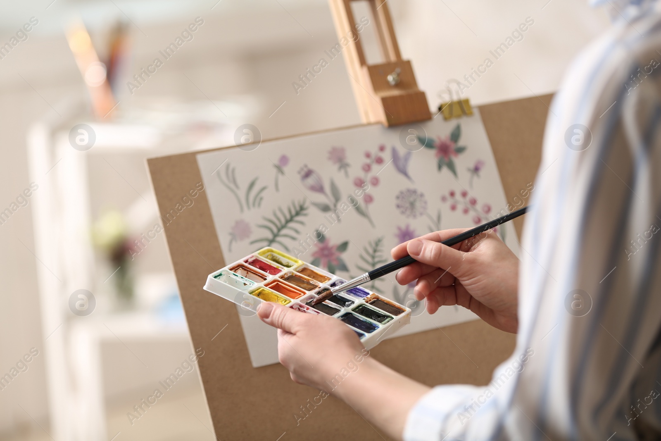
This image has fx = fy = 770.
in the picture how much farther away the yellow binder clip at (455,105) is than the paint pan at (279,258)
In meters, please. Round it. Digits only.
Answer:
0.11
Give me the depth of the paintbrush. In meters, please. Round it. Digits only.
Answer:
0.61
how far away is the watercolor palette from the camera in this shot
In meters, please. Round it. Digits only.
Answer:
0.60
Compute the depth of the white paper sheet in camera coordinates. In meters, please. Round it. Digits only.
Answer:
0.71
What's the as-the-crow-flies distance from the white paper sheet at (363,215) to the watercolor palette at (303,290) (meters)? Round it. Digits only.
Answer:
0.14
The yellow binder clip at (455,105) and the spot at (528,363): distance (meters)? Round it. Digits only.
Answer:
0.39
